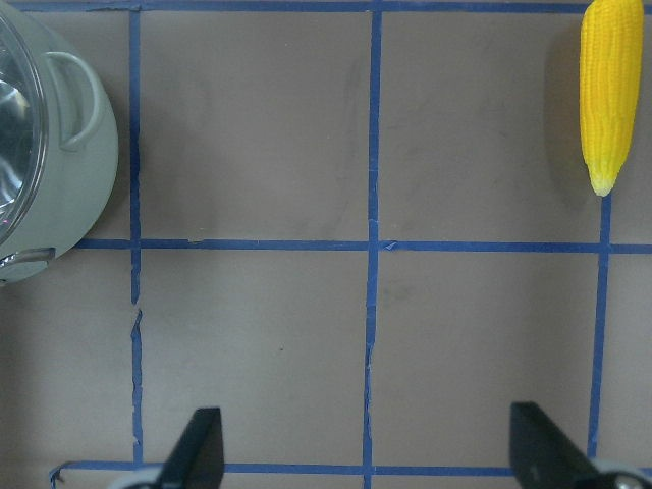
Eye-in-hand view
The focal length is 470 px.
the bright yellow toy corn cob at (x=612, y=22) vertical misalignment, end effector frame (inches; use signs: + is down): -8.9
lateral gap from the gripper to the bright yellow toy corn cob at (x=612, y=22) (inches; use signs: + is left): -9.6
the bright yellow toy corn cob at (x=612, y=22) forward distance from tips along the tool axis (inches): 11.5
